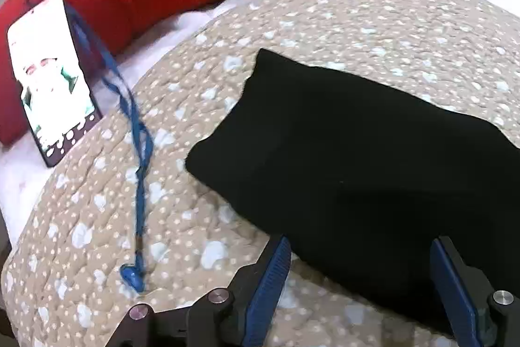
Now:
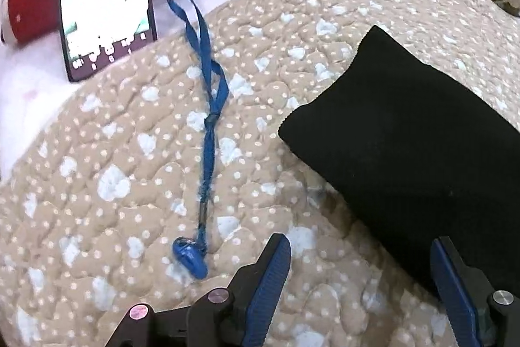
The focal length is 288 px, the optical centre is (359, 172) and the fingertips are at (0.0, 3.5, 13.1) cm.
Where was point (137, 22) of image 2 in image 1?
[84, 108]
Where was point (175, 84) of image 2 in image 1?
[116, 150]
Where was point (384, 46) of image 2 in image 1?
[272, 64]
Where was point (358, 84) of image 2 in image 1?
[247, 107]
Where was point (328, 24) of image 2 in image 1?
[235, 59]
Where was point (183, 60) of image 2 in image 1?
[120, 129]
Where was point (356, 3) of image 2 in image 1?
[262, 30]
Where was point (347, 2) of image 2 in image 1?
[252, 31]
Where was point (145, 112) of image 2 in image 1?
[97, 178]
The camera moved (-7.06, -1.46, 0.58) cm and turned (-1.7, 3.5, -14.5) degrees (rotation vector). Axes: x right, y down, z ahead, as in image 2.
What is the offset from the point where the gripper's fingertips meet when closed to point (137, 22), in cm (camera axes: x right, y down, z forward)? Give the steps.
Same point in image 1: (84, 108)
Lens distortion: too large to triangulate
Depth by eye ~ 13.6 cm
Right of the camera ~ -15.6 cm
Down from the camera ~ -10.6 cm
Offset = (right, down, depth) - fingertips = (-15.6, -10.6, 13.6) - (0.0, 3.5, 13.1) = (-15.6, -14.1, 0.5) cm
Between the fingers? no
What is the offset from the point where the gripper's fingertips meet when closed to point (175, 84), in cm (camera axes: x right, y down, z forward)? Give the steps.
Same point in image 1: (116, 150)
Lens distortion: too large to triangulate
Depth by eye ~ 13.8 cm
Right of the camera ~ -10.7 cm
Down from the camera ~ -5.2 cm
Offset = (right, down, depth) - fingertips = (-10.7, -5.2, 13.8) - (0.0, 3.5, 13.1) = (-10.7, -8.7, 0.7) cm
Between the fingers? no
